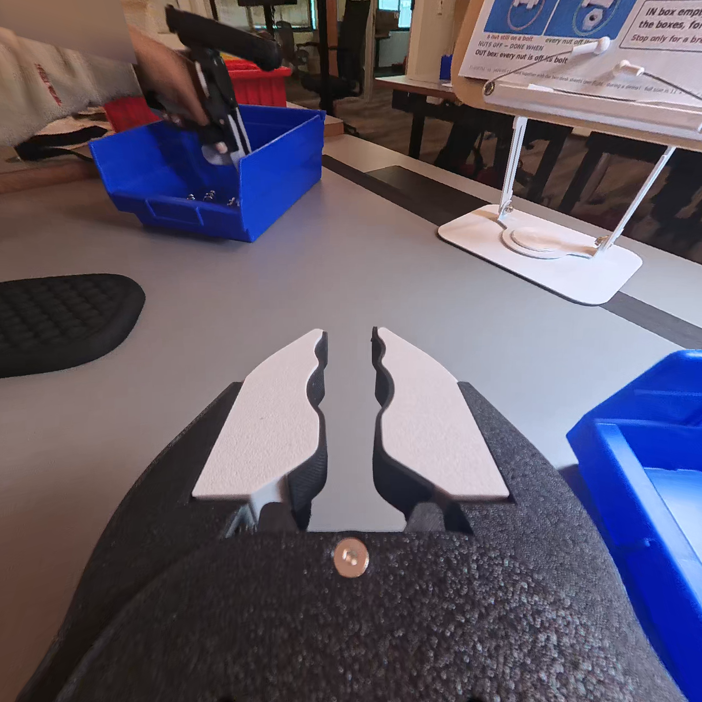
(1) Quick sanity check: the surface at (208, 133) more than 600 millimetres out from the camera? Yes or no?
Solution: no
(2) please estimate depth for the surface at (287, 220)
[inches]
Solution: Somewhere near 17.8 inches.
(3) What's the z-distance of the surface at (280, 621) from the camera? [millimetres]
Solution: Depth: 43 millimetres.
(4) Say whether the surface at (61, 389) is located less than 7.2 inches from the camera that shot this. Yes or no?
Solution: no
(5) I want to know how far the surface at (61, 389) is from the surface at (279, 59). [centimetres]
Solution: Just about 44.5 centimetres.
